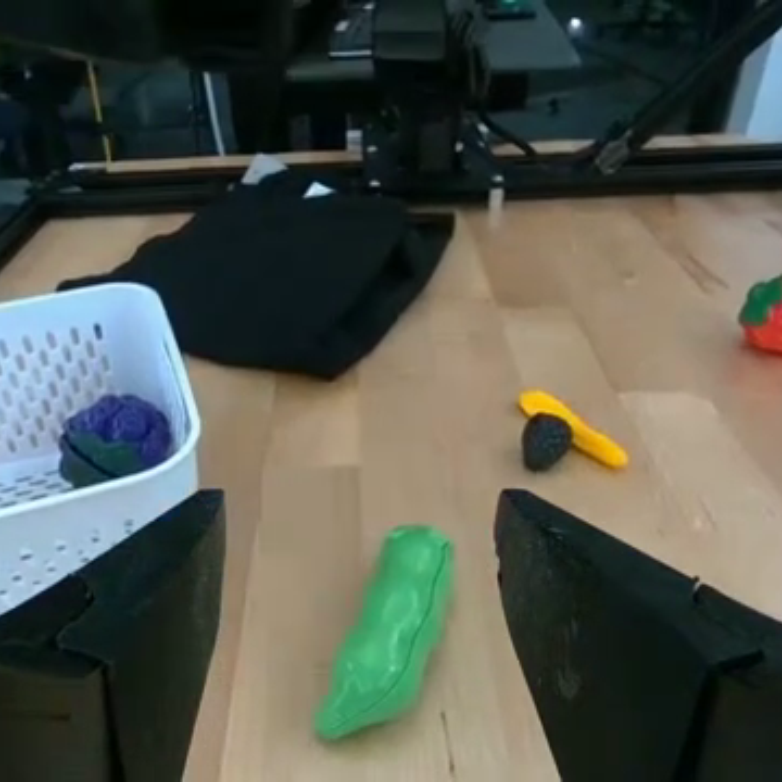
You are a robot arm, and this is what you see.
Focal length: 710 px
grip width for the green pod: 2.8 cm
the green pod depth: 23.2 cm
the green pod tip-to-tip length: 7.9 cm
